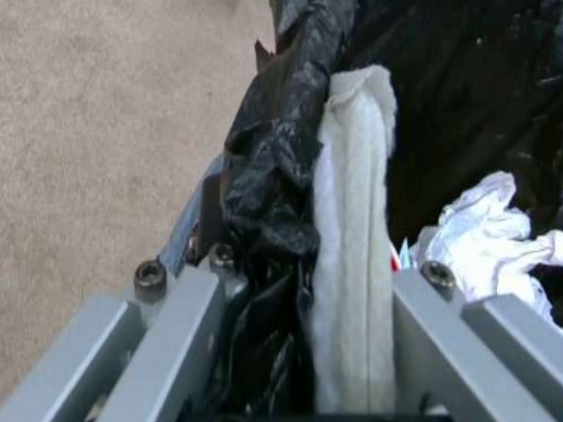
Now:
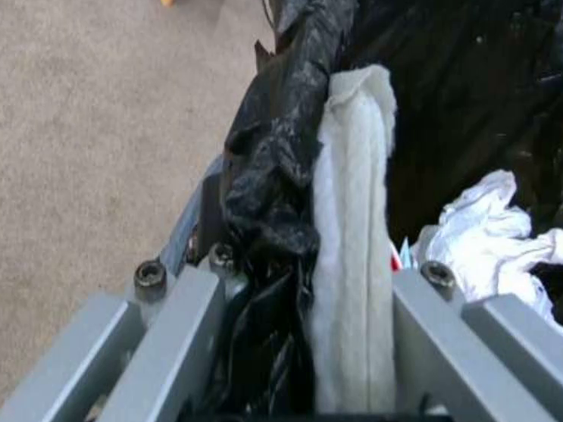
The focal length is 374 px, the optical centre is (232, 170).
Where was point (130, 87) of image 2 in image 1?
[151, 69]
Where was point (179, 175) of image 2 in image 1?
[199, 157]
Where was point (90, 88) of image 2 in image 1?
[113, 67]
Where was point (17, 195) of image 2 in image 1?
[42, 168]
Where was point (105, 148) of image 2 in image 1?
[127, 127]
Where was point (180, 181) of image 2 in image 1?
[200, 163]
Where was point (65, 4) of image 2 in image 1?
out of view
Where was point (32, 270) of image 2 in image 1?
[57, 242]
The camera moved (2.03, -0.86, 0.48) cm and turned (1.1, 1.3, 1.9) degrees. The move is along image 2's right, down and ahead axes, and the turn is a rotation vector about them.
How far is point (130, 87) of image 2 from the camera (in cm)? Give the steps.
Same point in image 1: (151, 69)
Lens distortion: small, but non-square pixels can throw off triangulation
Depth ≈ 75.8 cm
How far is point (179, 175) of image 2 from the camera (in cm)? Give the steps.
Same point in image 1: (199, 157)
Lens distortion: small
With the camera's turn undone = (199, 157) rotated by (-1.1, -1.3, -1.9) degrees = (190, 165)
Shift in x = 190 - 179 = 11 px
Pixels from centre = 190 - 232 = -42 px
Depth = (focal length * move right - pixels from centre * move ahead) / shift = (374 * 2.03 - (-42) * 0.48) / 11 = (759.22 - (-20.16)) / 11 = 779.38 / 11 = 70.9 cm
